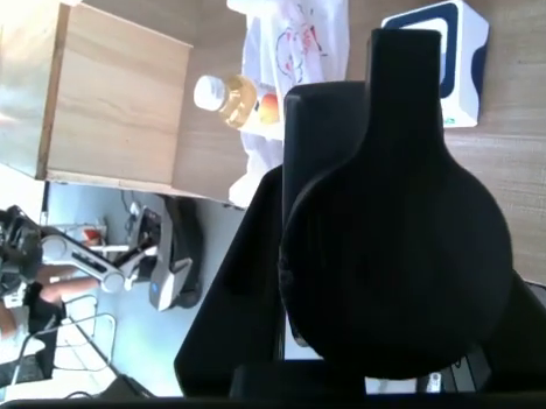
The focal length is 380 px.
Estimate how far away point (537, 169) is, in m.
0.339
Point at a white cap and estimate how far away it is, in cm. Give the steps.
Pixel: (210, 92)
Opposite edges: (195, 89), (226, 97)
Apparent span = sqrt((226 - 195)^2 + (97 - 89)^2) = 32 px
True span: about 3.7 cm
Depth = focal length * true span / apparent span = 380 * 3.7 / 32 = 43.9 cm
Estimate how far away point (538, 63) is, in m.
0.349
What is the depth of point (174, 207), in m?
1.968
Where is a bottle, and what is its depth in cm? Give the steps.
Pixel: (238, 98)
Opposite edges: (233, 127), (249, 79)
Apparent span = sqrt((249 - 233)^2 + (127 - 79)^2) = 51 px
True span: about 6.4 cm
Depth = focal length * true span / apparent span = 380 * 6.4 / 51 = 47.7 cm
